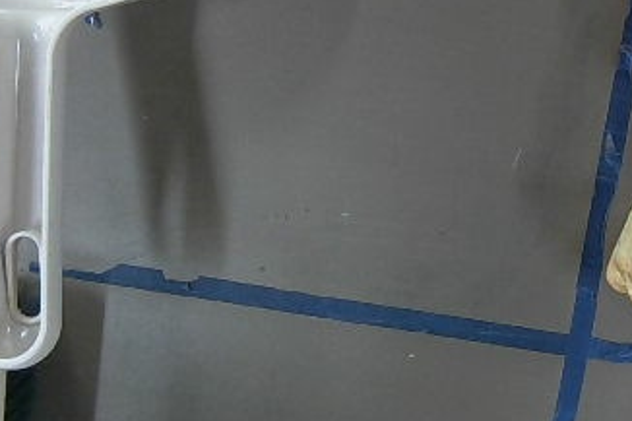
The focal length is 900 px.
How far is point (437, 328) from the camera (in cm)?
40.7
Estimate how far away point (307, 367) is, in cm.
41.0
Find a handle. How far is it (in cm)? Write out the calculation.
Position in the image: (22, 72)
Edge pixels: (13, 367), (18, 18)
Span in pixels = sqrt((18 - 13)^2 + (367 - 18)^2) = 349 px
Real span: about 12.3 cm
Distance from the camera = focal length * real span / span in pixels = 900 * 12.3 / 349 = 31.7 cm
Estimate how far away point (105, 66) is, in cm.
39.2
